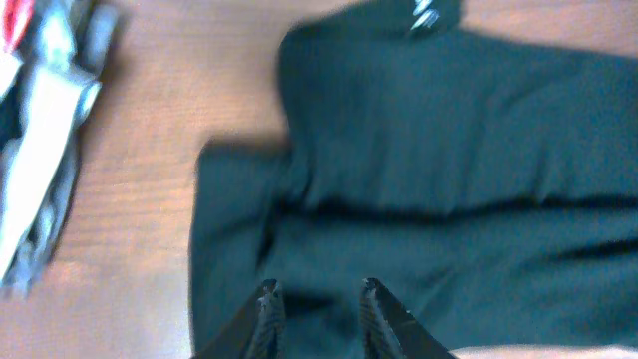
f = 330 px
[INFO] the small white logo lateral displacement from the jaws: 0.104 m to the right.
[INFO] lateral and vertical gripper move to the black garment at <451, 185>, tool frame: 0.127 m to the right / 0.073 m down.
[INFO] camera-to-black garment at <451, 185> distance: 0.317 m.
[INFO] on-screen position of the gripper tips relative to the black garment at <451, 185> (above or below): Below.
